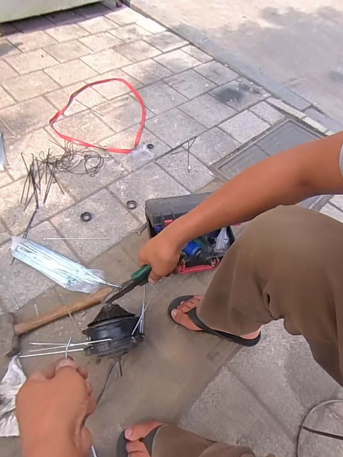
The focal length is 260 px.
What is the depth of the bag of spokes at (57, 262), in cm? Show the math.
Opposite edges: (11, 241), (118, 287)
Real span ~ 37.4 cm
Apparent span = sqrt((118 - 11)**2 + (287 - 241)**2) = 116 px
Distance from the camera = focal length * real span / apparent span = 260 * 37.4 / 116 = 83.8 cm
